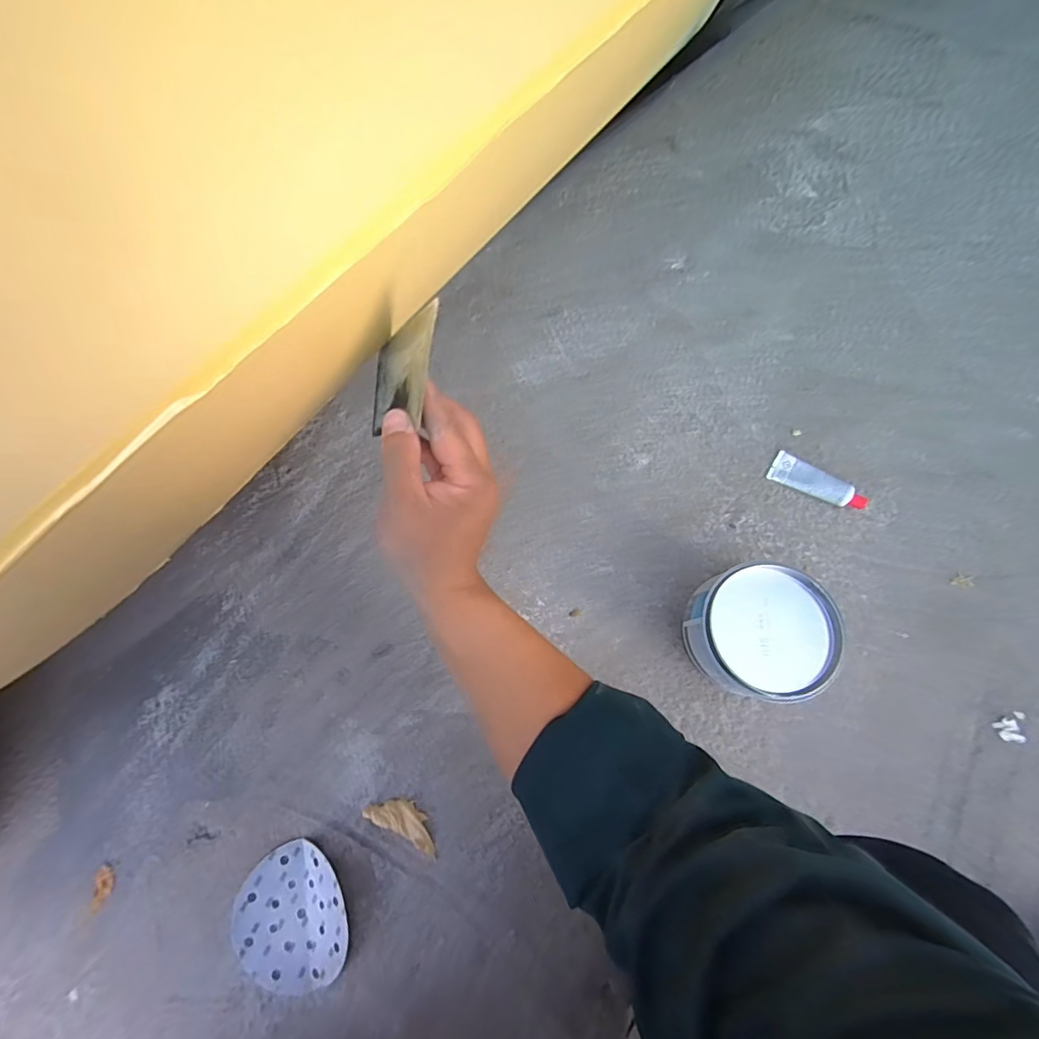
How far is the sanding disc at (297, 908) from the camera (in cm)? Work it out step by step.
Edges: (291, 840), (290, 996)
Actual size ≈ 17.3 cm
Size in the image = √((291 - 290)² + (996 - 840)²) = 156 px
Focal length ≈ 480 px
Depth = focal length · actual size / size in the image = 480 · 17.3 / 156 = 53.2 cm
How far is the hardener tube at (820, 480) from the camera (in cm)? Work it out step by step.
Edges: (771, 462), (865, 509)
Actual size ≈ 14.0 cm
Size in the image = √((865 - 771)² + (509 - 462)²) = 105 px
Depth = focal length · actual size / size in the image = 480 · 14.0 / 105 = 64.0 cm
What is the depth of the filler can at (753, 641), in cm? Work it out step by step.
Edges: (682, 632), (842, 632)
Actual size ≈ 18.9 cm
Size in the image = 842 - 682 = 160 px
Depth = focal length · actual size / size in the image = 480 · 18.9 / 160 = 56.7 cm
